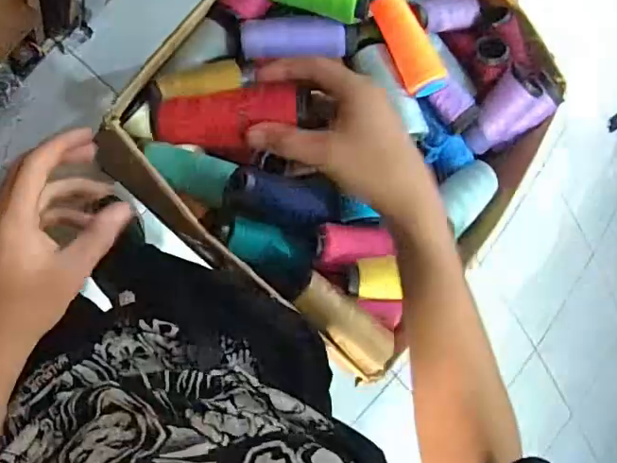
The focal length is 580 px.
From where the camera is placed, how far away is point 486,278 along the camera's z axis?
5.850 ft

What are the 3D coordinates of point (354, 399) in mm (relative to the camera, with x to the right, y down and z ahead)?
(53, 163, 564)

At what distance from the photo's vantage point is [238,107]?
38.3 cm

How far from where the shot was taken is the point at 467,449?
1.216ft

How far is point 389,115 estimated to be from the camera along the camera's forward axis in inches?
14.67

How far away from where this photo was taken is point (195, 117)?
1.278 feet

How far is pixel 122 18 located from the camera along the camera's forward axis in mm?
1172

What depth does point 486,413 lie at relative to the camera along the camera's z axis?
0.365m

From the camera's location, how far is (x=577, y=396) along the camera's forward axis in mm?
1941

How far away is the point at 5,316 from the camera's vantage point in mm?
292
